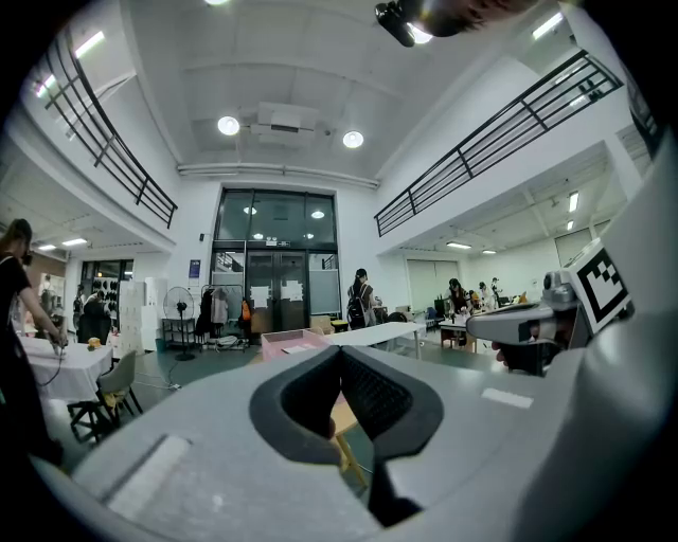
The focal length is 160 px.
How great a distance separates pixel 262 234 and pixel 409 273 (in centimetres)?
459.9

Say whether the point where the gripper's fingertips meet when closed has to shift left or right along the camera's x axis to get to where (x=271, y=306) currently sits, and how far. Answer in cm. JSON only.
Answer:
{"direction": "left", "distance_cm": 163.3}

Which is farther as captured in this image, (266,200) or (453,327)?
(266,200)

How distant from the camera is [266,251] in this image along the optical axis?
3907 millimetres

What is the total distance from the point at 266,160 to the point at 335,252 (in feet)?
10.81

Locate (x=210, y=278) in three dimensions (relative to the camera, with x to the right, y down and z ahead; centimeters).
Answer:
(-313.4, 23.7, 331.9)

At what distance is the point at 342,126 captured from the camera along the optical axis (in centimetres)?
340.2

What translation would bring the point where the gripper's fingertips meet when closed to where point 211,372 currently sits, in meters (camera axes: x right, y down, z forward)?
(-1.965, 1.541, 1.721)

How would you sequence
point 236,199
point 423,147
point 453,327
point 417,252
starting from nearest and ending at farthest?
point 453,327, point 423,147, point 236,199, point 417,252

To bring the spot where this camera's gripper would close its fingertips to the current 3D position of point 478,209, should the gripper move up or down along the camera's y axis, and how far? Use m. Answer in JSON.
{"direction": "up", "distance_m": 1.038}

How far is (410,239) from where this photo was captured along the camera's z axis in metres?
3.48

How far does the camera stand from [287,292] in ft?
12.79

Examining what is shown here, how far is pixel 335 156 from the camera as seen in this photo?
14.284 ft

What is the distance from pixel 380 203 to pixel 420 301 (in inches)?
134.27

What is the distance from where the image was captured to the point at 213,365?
2.06m

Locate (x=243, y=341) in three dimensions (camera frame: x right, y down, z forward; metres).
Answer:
(-2.153, 1.642, 3.146)

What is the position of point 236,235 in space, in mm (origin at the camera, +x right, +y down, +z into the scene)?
(-2662, -891, 3760)

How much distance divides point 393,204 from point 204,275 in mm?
5086

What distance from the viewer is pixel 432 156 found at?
9.062 feet

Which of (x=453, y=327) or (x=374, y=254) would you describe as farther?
(x=374, y=254)

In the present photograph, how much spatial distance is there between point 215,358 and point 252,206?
383.6 cm

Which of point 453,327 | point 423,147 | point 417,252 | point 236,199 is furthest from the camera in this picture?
point 417,252

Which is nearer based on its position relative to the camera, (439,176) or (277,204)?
(439,176)

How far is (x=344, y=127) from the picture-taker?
11.276ft

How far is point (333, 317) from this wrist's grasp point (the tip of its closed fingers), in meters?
4.28

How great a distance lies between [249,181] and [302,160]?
163.1 cm

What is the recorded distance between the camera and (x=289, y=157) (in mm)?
3969
